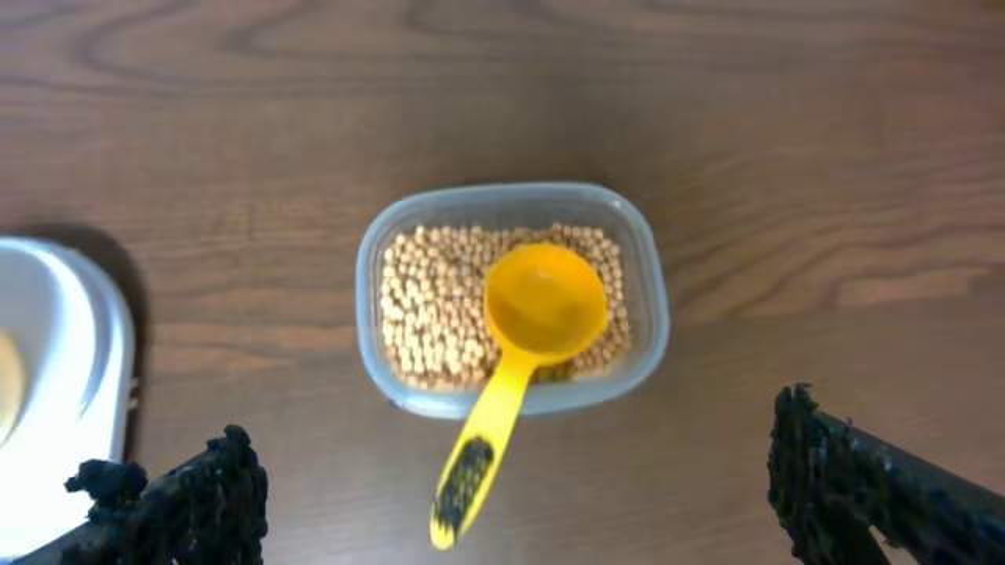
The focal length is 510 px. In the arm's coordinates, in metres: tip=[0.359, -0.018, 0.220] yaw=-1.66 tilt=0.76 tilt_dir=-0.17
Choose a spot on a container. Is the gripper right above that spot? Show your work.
Container: at (528, 204)
Going straight down, the gripper lands at: (474, 457)
Offset right in the picture ≈ 0.028 m
Offset up in the picture ≈ 0.135 m
Picture right, in the arm's axes = (cos(yaw), sin(yaw)) = (cos(-1.66), sin(-1.66)) = (-0.089, -0.996)
Picture up, in the arm's axes = (-sin(yaw), cos(yaw)) = (0.996, -0.089)
Move = offset right · picture right + offset up · picture up = 0.028 · (-0.089, -0.996) + 0.135 · (0.996, -0.089) = (0.132, -0.040) m
New position = tip + move = (0.359, -0.018) + (0.132, -0.040) = (0.491, -0.058) m
Distance to move = √(0.132² + (-0.040)²) = 0.138 m
Lined up (within 0.02 m)? 0.138 ≥ 0.02, so no
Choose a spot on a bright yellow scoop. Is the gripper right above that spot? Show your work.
Bright yellow scoop: at (545, 300)
Going straight down, the gripper lands at: (474, 457)
Offset right in the picture ≈ 0.038 m
Offset up in the picture ≈ 0.082 m
Picture right, in the arm's axes = (cos(yaw), sin(yaw)) = (cos(-1.66), sin(-1.66)) = (-0.089, -0.996)
Picture up, in the arm's axes = (-sin(yaw), cos(yaw)) = (0.996, -0.089)
Move = offset right · picture right + offset up · picture up = 0.038 · (-0.089, -0.996) + 0.082 · (0.996, -0.089) = (0.078, -0.045) m
New position = tip + move = (0.359, -0.018) + (0.078, -0.045) = (0.437, -0.063) m
Distance to move = √(0.078² + (-0.045)²) = 0.090 m
Lined up (within 0.02 m)? 0.090 ≥ 0.02, so no
